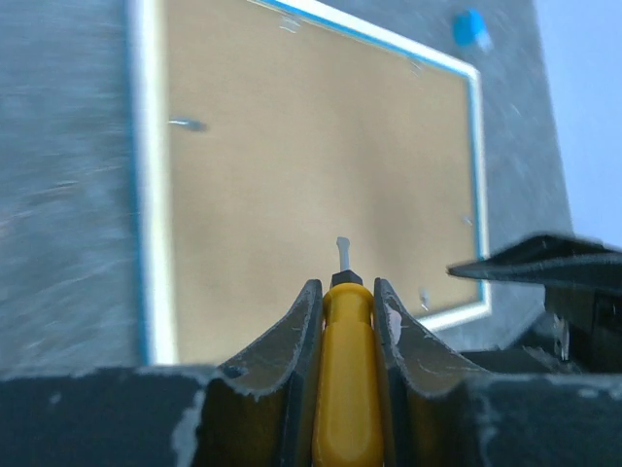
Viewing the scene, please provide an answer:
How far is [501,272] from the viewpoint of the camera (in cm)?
26.1

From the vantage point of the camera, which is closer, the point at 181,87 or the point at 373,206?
the point at 181,87

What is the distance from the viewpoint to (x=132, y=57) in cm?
31.7

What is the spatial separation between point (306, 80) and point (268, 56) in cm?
4.2

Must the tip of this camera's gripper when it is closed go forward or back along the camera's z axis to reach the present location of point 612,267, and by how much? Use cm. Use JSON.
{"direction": "forward", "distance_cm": 6.8}

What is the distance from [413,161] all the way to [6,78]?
0.37 meters

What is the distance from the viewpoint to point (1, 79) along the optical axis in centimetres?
27.4

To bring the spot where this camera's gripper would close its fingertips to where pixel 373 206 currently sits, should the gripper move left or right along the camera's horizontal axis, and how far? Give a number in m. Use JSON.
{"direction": "right", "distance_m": 0.053}

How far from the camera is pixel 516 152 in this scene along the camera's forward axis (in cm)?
65.4

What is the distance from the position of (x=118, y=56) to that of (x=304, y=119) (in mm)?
155

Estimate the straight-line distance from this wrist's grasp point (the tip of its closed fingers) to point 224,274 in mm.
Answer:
211

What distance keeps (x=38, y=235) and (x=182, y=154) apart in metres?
0.11

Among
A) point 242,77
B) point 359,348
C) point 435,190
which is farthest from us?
point 435,190

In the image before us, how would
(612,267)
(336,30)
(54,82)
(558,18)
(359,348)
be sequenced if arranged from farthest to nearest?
1. (558,18)
2. (336,30)
3. (54,82)
4. (612,267)
5. (359,348)

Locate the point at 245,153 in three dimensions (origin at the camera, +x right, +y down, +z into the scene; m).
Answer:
(-0.053, -0.067, 0.357)

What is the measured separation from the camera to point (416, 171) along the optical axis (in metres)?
0.49

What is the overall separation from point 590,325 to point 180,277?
28.7 centimetres

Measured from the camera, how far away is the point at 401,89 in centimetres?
48.0

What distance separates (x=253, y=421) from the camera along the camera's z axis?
4.8 centimetres

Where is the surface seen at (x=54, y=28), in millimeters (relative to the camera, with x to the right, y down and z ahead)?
(-166, -134, 291)

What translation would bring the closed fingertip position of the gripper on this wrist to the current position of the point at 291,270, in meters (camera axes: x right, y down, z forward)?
(-0.030, 0.014, 0.229)

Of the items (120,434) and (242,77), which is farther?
(242,77)

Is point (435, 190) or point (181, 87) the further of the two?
point (435, 190)

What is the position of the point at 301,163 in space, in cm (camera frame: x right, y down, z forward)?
(-0.7, -6.4, 38.9)

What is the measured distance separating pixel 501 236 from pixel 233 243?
1.449 feet

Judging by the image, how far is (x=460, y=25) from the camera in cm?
55.4

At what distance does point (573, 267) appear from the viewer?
0.765ft
